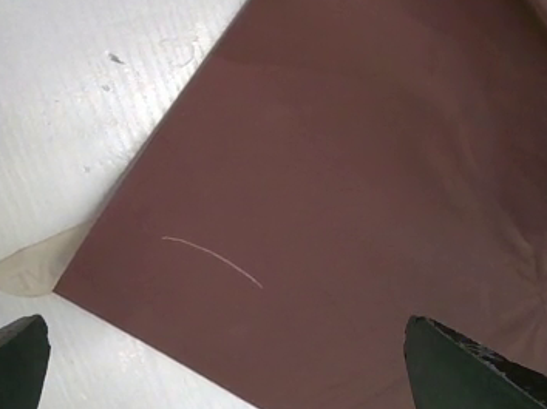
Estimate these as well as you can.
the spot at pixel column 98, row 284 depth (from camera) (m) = 0.278
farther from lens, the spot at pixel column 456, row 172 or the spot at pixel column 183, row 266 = spot at pixel column 456, row 172
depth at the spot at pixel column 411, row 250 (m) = 0.350
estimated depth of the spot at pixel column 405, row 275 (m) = 0.351
